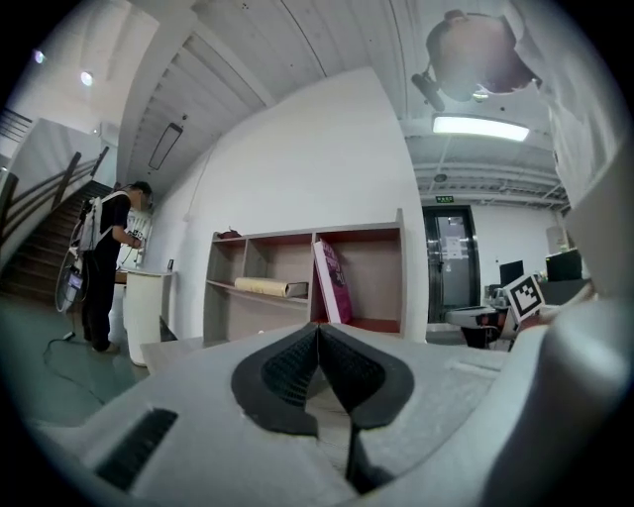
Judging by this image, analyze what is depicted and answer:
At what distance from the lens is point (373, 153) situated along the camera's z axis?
0.58 m

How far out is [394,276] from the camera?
460mm

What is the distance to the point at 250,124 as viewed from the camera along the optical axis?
46.97 inches

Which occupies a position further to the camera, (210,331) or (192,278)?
(192,278)

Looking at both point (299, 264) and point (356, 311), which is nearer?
point (356, 311)

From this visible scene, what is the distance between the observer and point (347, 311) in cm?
43.0

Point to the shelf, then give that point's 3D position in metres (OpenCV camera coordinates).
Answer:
(298,243), at (-0.077, -0.032, 0.600)

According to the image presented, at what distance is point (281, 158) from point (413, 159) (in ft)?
6.89

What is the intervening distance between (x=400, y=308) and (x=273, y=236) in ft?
1.53

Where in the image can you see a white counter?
(144,308)

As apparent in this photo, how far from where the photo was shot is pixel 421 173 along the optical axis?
1.94 meters

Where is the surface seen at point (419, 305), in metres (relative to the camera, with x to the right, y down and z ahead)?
(0.328, 0.176, 0.412)

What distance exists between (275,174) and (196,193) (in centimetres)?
123.4

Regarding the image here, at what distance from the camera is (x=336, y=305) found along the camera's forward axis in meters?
0.36

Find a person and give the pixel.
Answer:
(104,268)

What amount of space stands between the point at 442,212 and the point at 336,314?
3.64 meters

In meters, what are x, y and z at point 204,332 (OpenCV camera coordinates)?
(-0.610, 0.440, 0.635)

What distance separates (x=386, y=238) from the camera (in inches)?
17.94

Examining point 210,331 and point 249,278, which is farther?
point 210,331

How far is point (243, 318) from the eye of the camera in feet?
2.27
